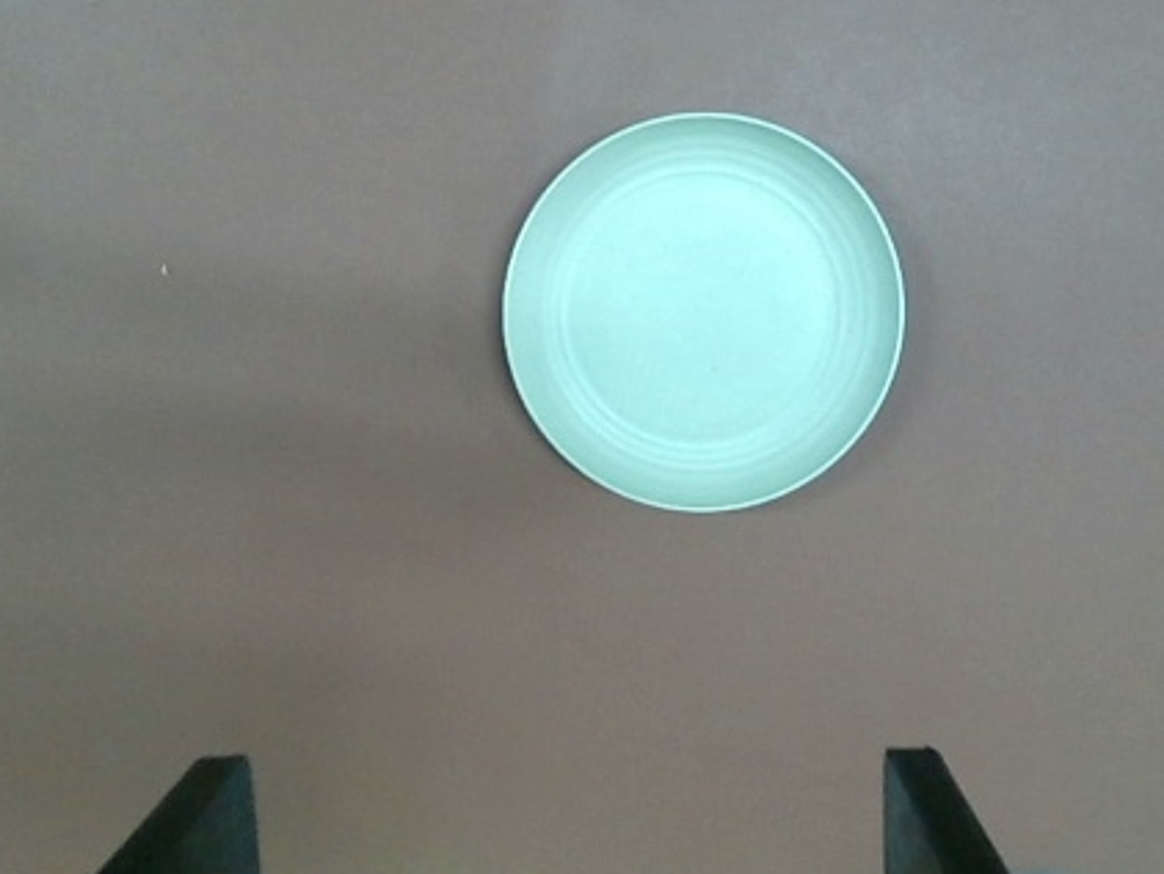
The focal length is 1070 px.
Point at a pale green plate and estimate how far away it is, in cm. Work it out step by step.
Position in the image: (701, 310)
Edge pixels: (503, 314), (906, 314)
Size in the image = 906 − 503 = 403 px
Real size ≈ 22.6 cm
Distance from the camera = focal length × real size / size in the image = 1070 × 22.6 / 403 = 60.0 cm
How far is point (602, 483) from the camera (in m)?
0.62
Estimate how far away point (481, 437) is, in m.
0.63
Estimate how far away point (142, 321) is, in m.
0.63
